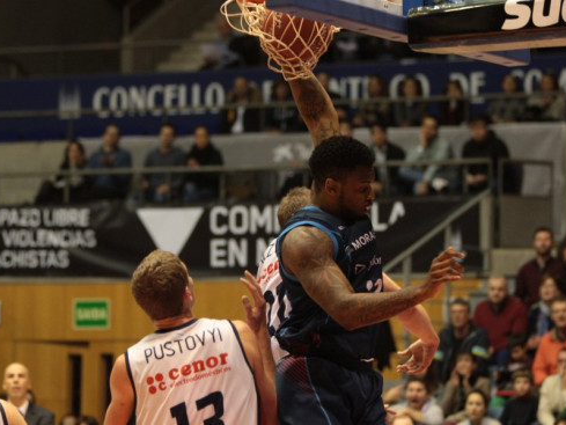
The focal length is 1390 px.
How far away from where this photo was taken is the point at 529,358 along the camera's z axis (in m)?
13.0

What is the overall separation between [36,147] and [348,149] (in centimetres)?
1292

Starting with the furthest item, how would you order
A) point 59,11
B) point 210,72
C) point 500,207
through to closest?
point 59,11 → point 210,72 → point 500,207

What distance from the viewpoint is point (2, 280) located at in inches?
637

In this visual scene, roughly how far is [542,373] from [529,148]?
3830mm

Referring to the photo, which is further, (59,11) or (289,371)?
(59,11)

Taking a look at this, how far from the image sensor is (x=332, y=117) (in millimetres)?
6957

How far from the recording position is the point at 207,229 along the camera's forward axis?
15242mm

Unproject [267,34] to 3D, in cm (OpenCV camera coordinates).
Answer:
(-7, -84, 652)

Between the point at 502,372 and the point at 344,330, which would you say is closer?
the point at 344,330

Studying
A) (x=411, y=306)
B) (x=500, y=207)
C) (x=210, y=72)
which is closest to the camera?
(x=411, y=306)

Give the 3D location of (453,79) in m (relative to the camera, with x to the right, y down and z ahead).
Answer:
(2.12, -1.66, 17.33)

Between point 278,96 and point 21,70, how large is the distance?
5.86 m

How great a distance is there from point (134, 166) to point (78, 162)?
2.57 feet

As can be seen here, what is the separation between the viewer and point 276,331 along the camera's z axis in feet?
20.3

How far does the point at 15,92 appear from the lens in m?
19.6

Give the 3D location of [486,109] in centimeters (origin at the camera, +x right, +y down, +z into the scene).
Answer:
(245, -124, 1669)

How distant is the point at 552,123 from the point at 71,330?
599 cm

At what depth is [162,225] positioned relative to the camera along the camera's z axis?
15445 millimetres

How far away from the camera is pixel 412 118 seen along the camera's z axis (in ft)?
53.6

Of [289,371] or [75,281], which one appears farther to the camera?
[75,281]

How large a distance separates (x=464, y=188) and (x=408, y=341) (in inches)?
76.1

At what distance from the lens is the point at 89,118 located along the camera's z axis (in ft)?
61.4
